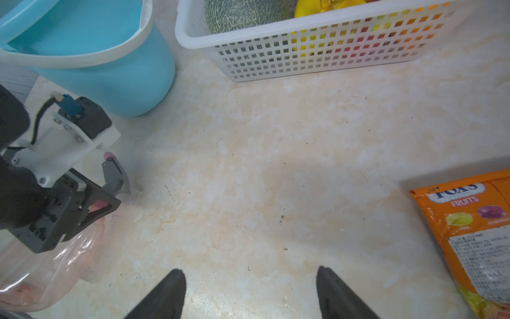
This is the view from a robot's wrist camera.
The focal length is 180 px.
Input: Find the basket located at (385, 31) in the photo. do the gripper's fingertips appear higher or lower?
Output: lower
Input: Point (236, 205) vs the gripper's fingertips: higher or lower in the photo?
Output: higher
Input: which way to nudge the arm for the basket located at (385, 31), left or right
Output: right
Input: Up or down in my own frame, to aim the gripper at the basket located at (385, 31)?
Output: up
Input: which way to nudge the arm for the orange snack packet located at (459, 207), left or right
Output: right
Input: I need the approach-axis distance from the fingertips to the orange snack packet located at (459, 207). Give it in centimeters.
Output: 7.4
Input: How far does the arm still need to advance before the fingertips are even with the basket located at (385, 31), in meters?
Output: 0.170
